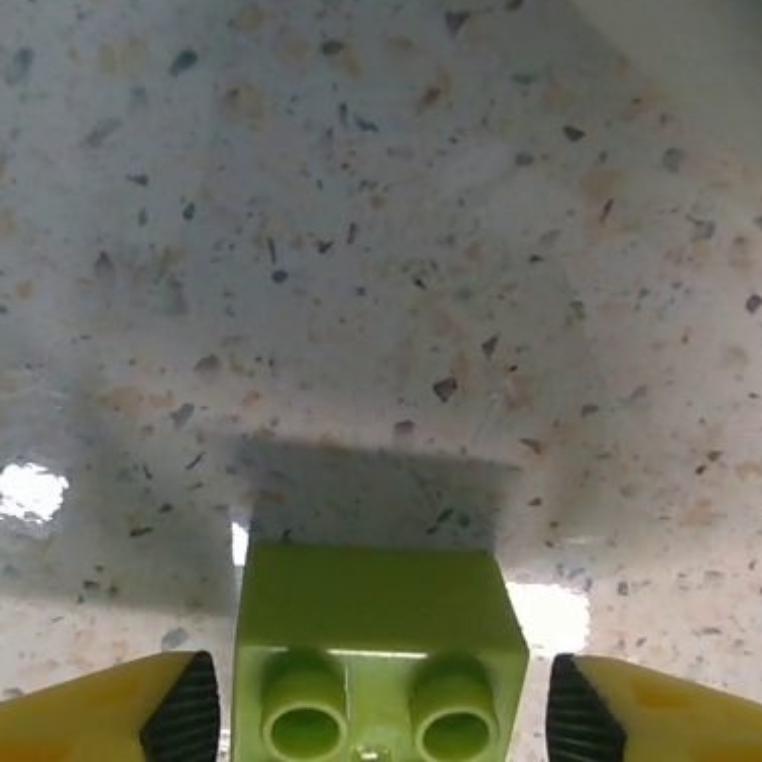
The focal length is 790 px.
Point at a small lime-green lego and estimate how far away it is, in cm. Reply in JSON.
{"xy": [368, 708], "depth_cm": 8.5}
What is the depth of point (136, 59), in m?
0.075
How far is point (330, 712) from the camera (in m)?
0.080
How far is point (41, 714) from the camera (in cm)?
7.2
